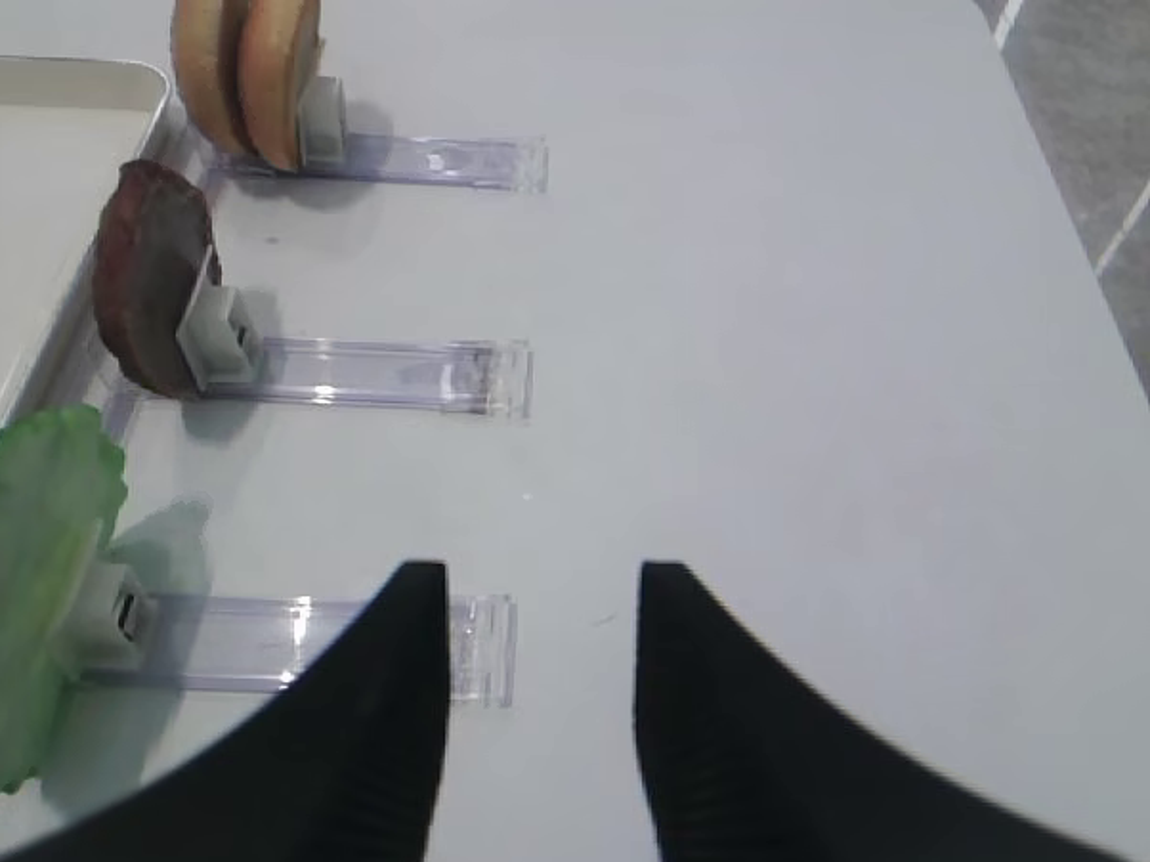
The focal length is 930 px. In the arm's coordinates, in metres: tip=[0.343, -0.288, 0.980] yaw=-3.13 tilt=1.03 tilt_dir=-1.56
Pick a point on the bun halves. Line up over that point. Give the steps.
Bun halves: pixel (247, 77)
Going straight down, the gripper lands: below the image
Offset right in the image ≈ -0.131 m
Offset up in the image ≈ 0.328 m
Image right, in the arm's axes = (cos(yaw), sin(yaw)) = (cos(-3.13), sin(-3.13)) = (-1.000, -0.012)
Image up, in the arm's axes = (-sin(yaw), cos(yaw)) = (0.012, -1.000)
Move = offset right · image right + offset up · image up = -0.131 · (-1.000, -0.012) + 0.328 · (0.012, -1.000) = (0.135, -0.326) m
Goal = tip + move = (0.343, -0.288) + (0.135, -0.326) = (0.478, -0.614) m
Length of the move = √(0.135² + (-0.326)²) = 0.353 m
Lined up before moving (within 0.02 m)? 0.353 ≥ 0.02, so no
